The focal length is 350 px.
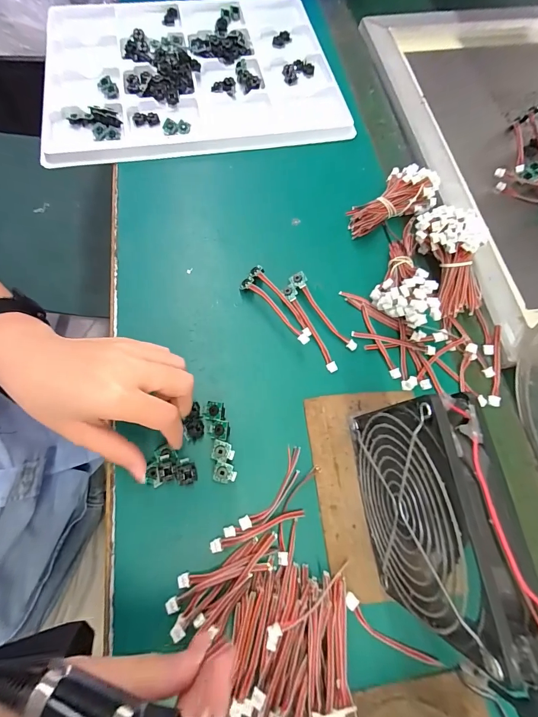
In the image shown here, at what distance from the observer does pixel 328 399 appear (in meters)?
0.31

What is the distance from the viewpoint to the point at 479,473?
7.41 inches

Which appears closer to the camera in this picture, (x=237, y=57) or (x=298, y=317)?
(x=298, y=317)

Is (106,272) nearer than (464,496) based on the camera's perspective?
No

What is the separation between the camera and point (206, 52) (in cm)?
39.4

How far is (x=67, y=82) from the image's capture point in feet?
1.18

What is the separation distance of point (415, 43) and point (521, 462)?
1.872 ft

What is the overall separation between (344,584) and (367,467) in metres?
0.08

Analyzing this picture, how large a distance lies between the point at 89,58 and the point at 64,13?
10.1cm

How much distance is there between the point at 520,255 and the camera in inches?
16.96

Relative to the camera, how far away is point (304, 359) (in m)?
0.32

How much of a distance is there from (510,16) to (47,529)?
91.7 centimetres

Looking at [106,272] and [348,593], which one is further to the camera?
[106,272]

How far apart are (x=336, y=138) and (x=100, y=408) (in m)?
0.40

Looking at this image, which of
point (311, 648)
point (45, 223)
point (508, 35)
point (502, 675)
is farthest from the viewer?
point (45, 223)

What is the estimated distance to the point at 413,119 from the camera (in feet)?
1.36

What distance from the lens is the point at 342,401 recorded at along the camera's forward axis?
0.31 meters

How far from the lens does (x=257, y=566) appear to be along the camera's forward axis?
268 mm

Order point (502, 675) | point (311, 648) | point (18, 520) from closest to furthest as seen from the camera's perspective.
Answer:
point (502, 675), point (311, 648), point (18, 520)

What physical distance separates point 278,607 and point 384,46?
0.67m

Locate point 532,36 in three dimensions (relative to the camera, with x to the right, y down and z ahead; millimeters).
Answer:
(394, -490, 503)

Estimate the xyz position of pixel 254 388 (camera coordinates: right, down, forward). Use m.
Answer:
(-0.015, 0.022, 0.307)

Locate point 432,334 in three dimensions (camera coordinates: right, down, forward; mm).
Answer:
(148, -27, 334)
